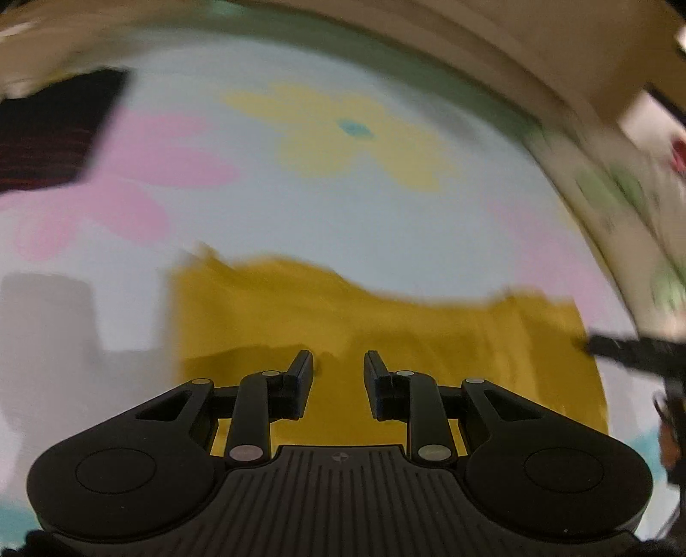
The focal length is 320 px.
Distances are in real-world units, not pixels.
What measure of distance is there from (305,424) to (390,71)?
0.744 meters

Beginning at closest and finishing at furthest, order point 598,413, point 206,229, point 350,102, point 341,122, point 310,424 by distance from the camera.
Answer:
point 310,424 < point 206,229 < point 598,413 < point 341,122 < point 350,102

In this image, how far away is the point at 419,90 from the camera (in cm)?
61.2

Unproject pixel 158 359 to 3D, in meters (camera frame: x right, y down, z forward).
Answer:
(-0.111, 0.043, 0.167)

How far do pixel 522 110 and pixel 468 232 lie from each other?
924mm

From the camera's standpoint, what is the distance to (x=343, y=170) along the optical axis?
336 millimetres

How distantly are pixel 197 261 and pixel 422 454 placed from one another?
0.203 meters

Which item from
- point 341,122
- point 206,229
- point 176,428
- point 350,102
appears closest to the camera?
point 176,428

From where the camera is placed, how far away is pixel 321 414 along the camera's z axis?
183 millimetres

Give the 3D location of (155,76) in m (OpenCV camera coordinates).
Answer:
(-0.270, -0.307, 0.328)

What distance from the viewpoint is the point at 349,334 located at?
0.728 ft

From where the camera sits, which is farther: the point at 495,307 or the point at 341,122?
the point at 341,122

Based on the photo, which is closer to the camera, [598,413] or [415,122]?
[598,413]

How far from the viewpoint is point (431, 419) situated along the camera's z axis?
7.6 centimetres

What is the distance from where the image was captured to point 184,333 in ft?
0.582

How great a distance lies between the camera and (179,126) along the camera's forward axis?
0.942 feet

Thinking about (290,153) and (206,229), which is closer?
(206,229)

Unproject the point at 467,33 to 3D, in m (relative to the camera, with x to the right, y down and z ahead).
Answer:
(0.384, -0.783, 0.693)

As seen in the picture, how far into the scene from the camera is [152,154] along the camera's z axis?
254mm

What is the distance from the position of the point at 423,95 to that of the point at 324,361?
0.644 m

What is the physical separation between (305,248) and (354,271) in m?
0.044

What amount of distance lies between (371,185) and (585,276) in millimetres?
415

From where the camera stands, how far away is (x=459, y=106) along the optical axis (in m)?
0.656
